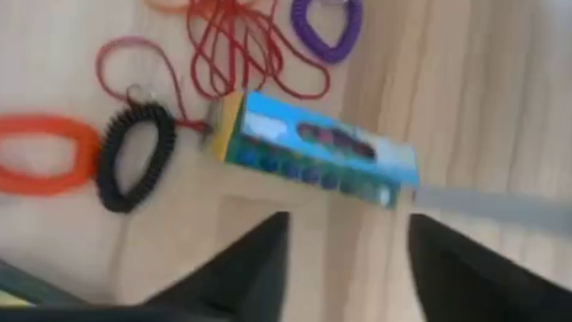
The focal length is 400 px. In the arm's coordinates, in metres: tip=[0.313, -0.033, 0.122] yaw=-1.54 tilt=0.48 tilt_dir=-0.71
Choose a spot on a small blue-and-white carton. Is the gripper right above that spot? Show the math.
Small blue-and-white carton: pixel (312, 147)
Spot straight below the gripper: (260, 188)
Gap right in the picture ≈ -0.003 m
Gap up in the picture ≈ 0.023 m
Picture right, in the arm's axes = (cos(yaw), sin(yaw)) = (cos(-1.54), sin(-1.54)) = (0.031, -1.000)
Picture up, in the arm's axes = (-sin(yaw), cos(yaw)) = (1.000, 0.031)
Move = gap right × picture right + gap up × picture up = -0.003 × (0.031, -1.000) + 0.023 × (1.000, 0.031) = (0.023, 0.004) m
New position = tip + move = (0.313, -0.033) + (0.023, 0.004) = (0.336, -0.029) m
Distance to move = √(0.023² + 0.004²) = 0.023 m
Lined up (within 0.02 m)? 0.023 ≥ 0.02, so no
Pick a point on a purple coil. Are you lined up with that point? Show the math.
Purple coil: pixel (330, 15)
Spot straight below the gripper: (260, 188)
Gap right in the picture ≈ 0.044 m
Gap up in the picture ≈ 0.108 m
Picture right, in the arm's axes = (cos(yaw), sin(yaw)) = (cos(-1.54), sin(-1.54)) = (0.031, -1.000)
Picture up, in the arm's axes = (-sin(yaw), cos(yaw)) = (1.000, 0.031)
Move = gap right × picture right + gap up × picture up = 0.044 × (0.031, -1.000) + 0.108 × (1.000, 0.031) = (0.109, -0.041) m
New position = tip + move = (0.313, -0.033) + (0.109, -0.041) = (0.422, -0.074) m
Distance to move = √(0.109² + (-0.041)²) = 0.116 m
Lined up (within 0.02 m)? 0.116 ≥ 0.02, so no
